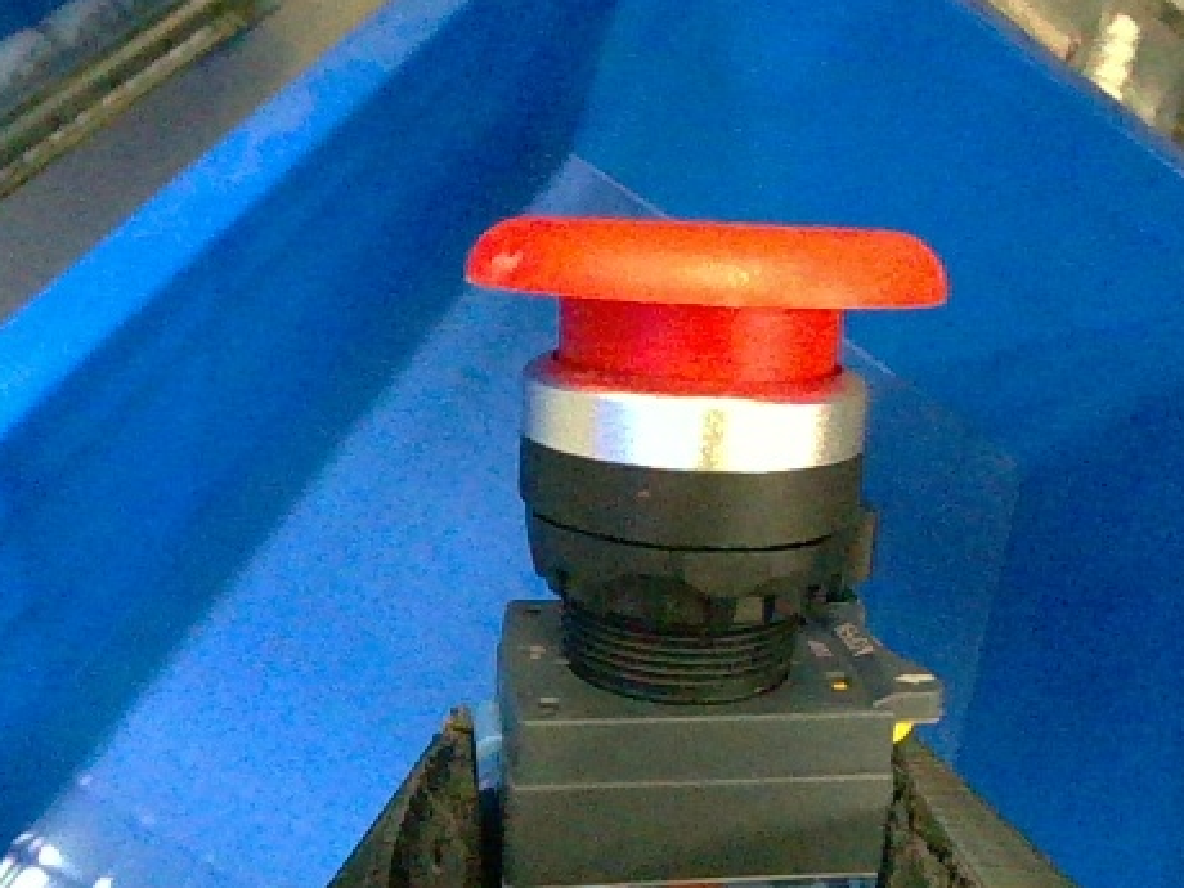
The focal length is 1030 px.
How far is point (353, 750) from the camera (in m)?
0.35
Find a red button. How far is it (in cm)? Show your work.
Location: (701, 284)
Endpoints: (702, 384), (708, 224)
Apparent size = sqrt((708 - 702)^2 + (384 - 224)^2) = 160 px
Physical size ≈ 1.2 cm
Depth = focal length * physical size / apparent size = 1030 * 1.2 / 160 = 7.7 cm
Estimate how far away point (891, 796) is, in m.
0.09
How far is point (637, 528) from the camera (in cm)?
7.8
